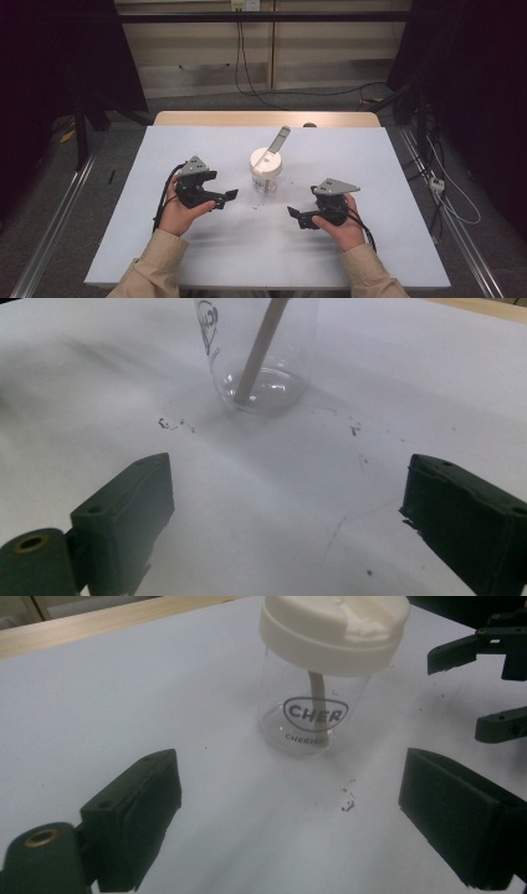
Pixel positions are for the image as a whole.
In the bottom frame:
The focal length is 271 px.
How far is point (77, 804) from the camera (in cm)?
17.2
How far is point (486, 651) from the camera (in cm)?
23.6
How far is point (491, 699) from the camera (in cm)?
30.3
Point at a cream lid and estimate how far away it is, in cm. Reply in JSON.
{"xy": [336, 626], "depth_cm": 12.6}
